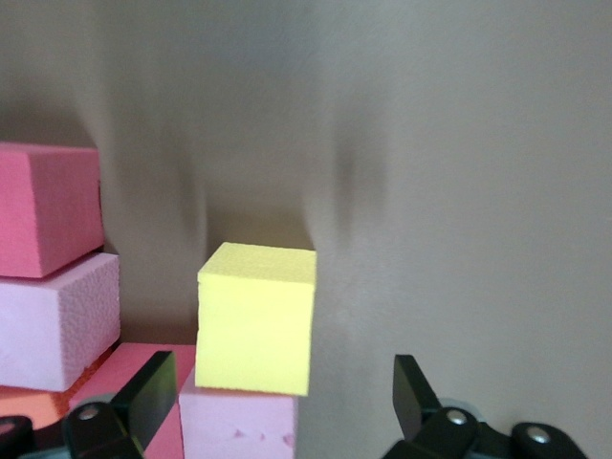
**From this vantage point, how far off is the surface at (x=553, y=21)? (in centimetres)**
The surface at (x=553, y=21) sits about 20.3 centimetres away.

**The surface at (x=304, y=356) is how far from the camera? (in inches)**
Somewhere near 6.6 inches.

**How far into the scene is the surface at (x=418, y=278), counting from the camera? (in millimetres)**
The depth is 239 millimetres.

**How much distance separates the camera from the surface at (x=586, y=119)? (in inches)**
It's about 8.5 inches away.

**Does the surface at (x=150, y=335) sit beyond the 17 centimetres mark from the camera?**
yep

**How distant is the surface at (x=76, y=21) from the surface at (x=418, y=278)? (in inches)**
9.9 inches

